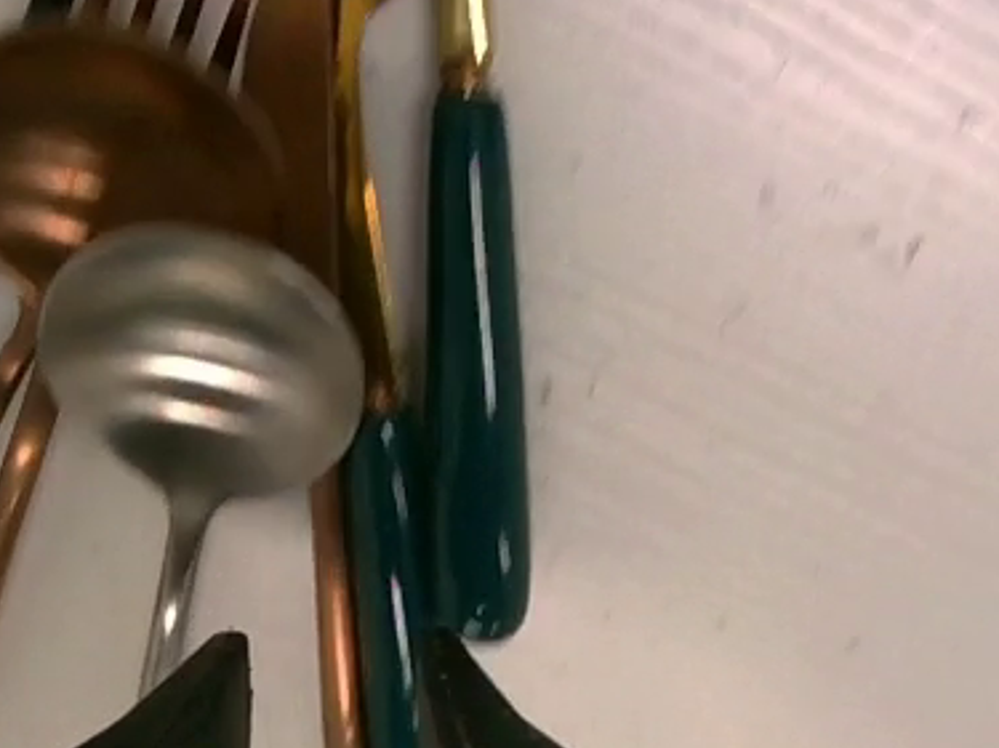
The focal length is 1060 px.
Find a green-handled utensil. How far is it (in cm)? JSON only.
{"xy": [475, 374], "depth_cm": 15.4}
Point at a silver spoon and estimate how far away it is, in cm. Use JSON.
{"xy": [214, 363], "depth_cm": 14.6}
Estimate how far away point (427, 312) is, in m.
0.156
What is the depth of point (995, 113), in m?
0.145
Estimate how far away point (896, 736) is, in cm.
18.5
